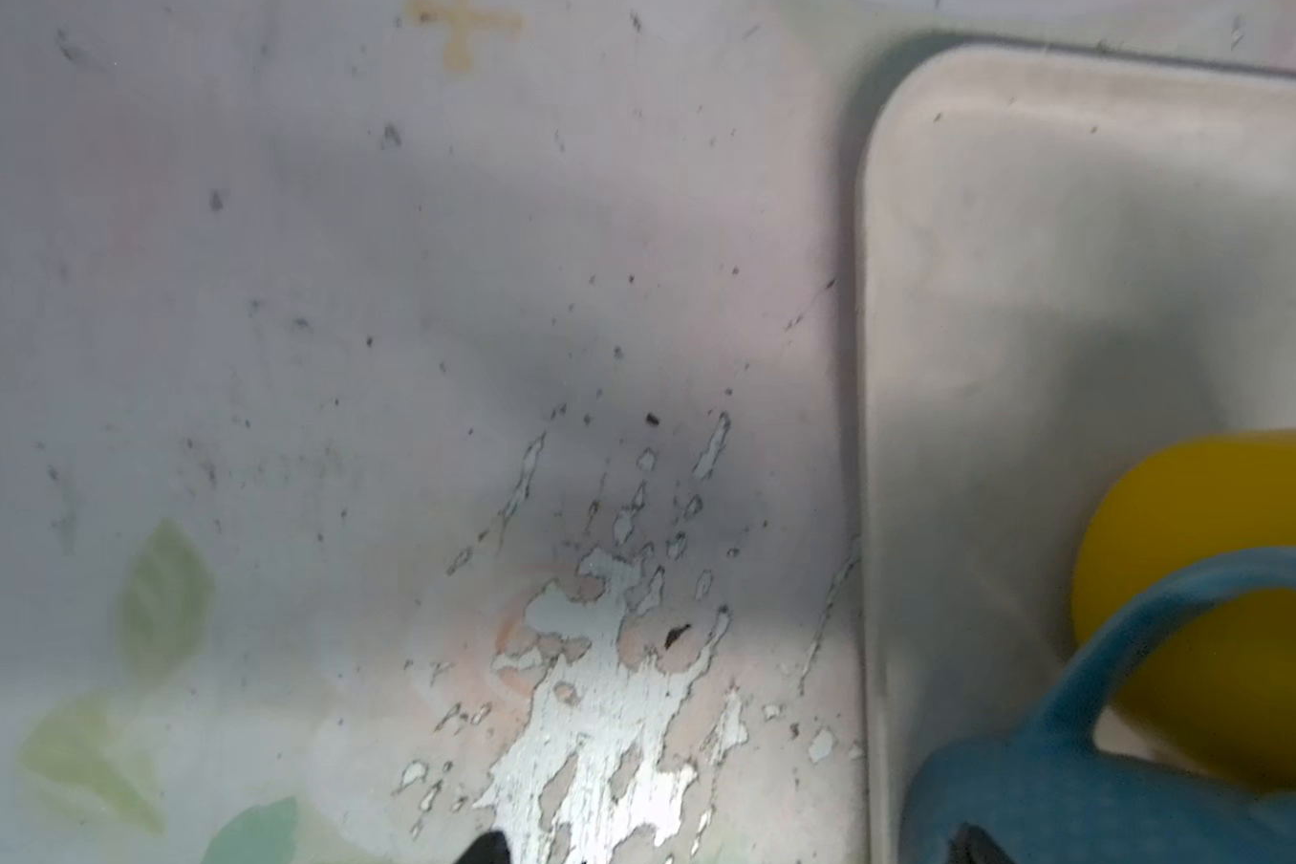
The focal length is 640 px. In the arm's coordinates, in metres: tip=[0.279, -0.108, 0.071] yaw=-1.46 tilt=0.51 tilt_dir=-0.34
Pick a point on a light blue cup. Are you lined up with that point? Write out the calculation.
Light blue cup: pixel (1223, 852)
Where the gripper would land: (658, 698)
Error right in the image ≈ 0.075 m
Error up in the image ≈ -0.002 m
Image right, in the arm's axes = (cos(yaw), sin(yaw)) = (cos(-1.46), sin(-1.46)) = (0.111, -0.994)
Image up, in the arm's axes = (-sin(yaw), cos(yaw)) = (0.994, 0.111)
Move = error right * image right + error up * image up = 0.075 * (0.111, -0.994) + (-0.002) * (0.994, 0.111) = (0.006, -0.075) m
Goal = tip + move = (0.279, -0.108) + (0.006, -0.075) = (0.285, -0.183) m
Distance to move = sqrt(0.006^2 + (-0.075)^2) = 0.075 m
Lined up (within 0.02 m)? 0.075 >= 0.02, so no
